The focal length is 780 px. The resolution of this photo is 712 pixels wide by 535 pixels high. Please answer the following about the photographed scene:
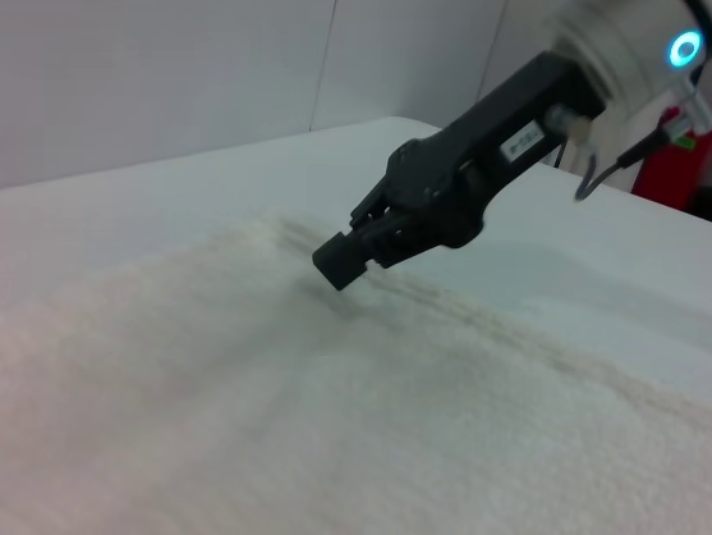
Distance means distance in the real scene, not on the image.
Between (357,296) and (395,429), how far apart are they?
0.113 meters

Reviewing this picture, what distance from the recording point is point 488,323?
1.338 feet

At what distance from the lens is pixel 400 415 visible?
0.312 metres

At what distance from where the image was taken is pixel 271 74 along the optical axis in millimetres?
606

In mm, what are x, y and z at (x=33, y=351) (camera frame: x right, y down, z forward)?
(-122, 32, 299)

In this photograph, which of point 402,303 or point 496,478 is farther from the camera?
point 402,303

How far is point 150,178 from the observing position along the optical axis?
50.1cm

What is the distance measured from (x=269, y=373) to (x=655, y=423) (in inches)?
6.89

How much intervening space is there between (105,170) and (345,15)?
10.68 inches

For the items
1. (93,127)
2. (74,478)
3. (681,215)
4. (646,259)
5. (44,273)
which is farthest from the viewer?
(681,215)

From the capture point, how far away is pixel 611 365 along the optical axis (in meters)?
0.389

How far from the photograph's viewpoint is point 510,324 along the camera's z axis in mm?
412

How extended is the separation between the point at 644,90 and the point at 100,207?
0.291 metres

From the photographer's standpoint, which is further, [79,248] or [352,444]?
[79,248]

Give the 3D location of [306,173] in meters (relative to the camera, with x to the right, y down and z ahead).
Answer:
(-0.037, -0.070, 0.581)

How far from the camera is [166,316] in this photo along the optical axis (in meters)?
0.343

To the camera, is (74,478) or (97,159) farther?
(97,159)

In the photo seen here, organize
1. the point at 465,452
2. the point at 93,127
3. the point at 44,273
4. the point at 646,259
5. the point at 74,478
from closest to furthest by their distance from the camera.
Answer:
the point at 74,478 → the point at 465,452 → the point at 44,273 → the point at 93,127 → the point at 646,259

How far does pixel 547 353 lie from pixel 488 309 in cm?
4.5

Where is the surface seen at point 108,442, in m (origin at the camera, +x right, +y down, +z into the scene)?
(-0.082, 0.058, 0.261)

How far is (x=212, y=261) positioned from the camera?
0.402 metres

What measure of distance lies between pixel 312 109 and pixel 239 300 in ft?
1.132

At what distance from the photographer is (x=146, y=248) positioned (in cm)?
40.4
